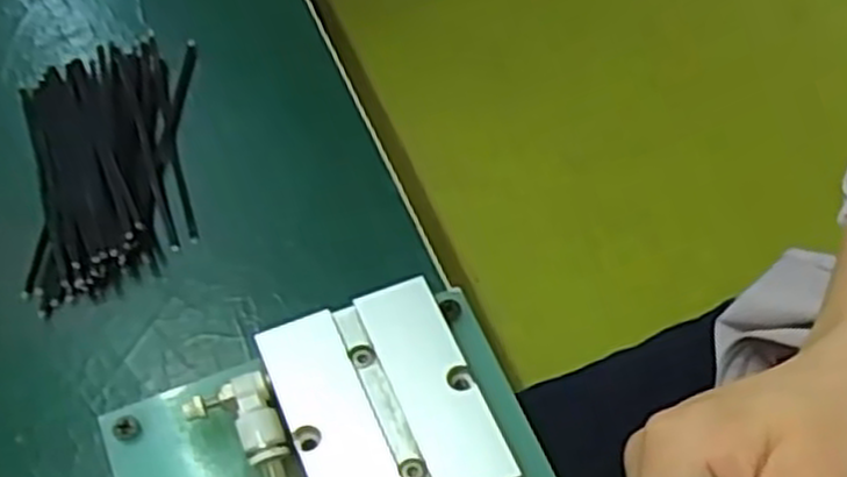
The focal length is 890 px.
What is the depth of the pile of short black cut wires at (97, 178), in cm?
32.4
